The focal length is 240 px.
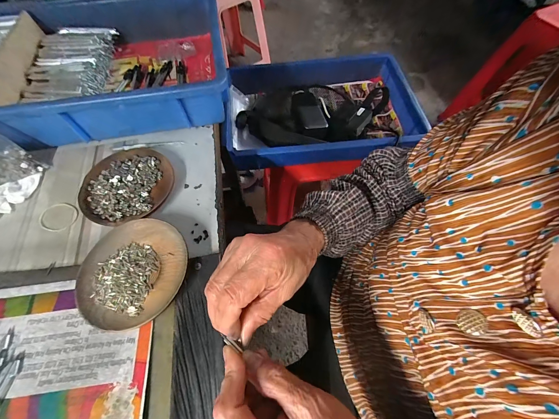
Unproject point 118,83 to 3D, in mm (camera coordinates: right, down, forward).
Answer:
(-289, -227, 440)

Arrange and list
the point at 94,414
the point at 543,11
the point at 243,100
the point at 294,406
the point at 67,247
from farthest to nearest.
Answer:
the point at 543,11
the point at 243,100
the point at 67,247
the point at 94,414
the point at 294,406

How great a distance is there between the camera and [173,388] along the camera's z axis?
21.7 cm

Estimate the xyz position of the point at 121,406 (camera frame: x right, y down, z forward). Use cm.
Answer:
(-14.0, 17.5, 21.6)

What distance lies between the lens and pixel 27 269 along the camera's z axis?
0.278m

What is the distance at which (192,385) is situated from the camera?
0.218m

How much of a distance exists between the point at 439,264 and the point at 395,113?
1.698ft

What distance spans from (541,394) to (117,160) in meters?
0.465

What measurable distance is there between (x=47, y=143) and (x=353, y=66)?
662 millimetres

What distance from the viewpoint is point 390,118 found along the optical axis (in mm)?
612

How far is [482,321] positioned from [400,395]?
0.127 m

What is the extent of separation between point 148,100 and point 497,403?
0.446m

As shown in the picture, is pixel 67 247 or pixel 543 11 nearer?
pixel 67 247

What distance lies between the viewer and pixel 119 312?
244 millimetres

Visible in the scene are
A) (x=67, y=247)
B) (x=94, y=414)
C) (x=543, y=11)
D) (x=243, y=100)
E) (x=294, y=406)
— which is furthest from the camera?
(x=543, y=11)

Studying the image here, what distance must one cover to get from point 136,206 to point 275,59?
1.914 m

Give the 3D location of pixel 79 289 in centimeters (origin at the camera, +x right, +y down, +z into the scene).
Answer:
(-21.0, 8.4, 25.7)

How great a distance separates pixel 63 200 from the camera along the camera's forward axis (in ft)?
1.062

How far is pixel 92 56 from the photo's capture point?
40.8 cm

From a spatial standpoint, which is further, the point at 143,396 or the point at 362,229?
the point at 362,229

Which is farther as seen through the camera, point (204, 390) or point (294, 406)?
point (204, 390)

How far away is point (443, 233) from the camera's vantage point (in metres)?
0.211

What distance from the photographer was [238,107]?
2.051 ft
